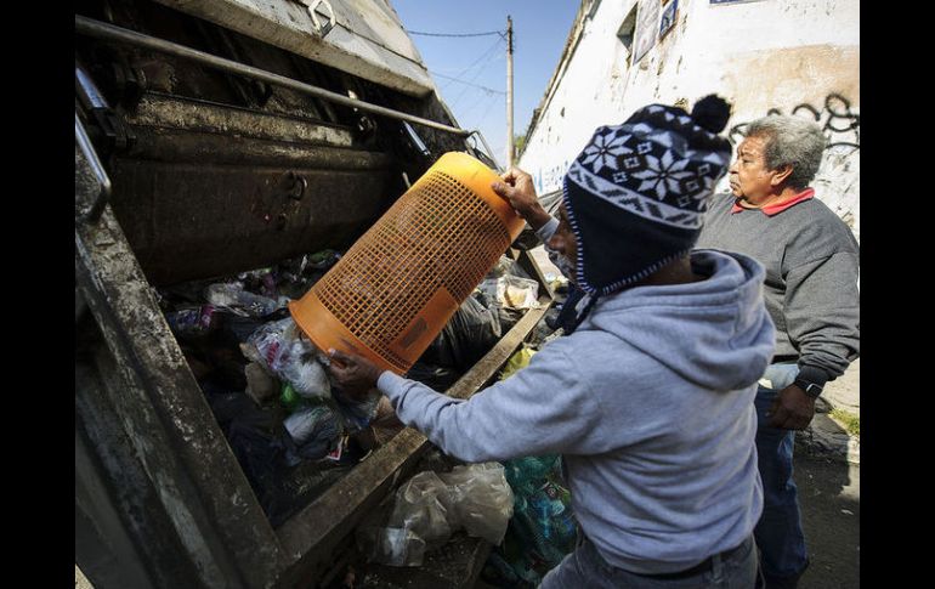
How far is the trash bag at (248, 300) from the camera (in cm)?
235.7
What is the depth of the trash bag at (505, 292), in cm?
341.4
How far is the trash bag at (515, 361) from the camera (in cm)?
278.3
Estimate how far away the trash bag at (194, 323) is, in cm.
213.5
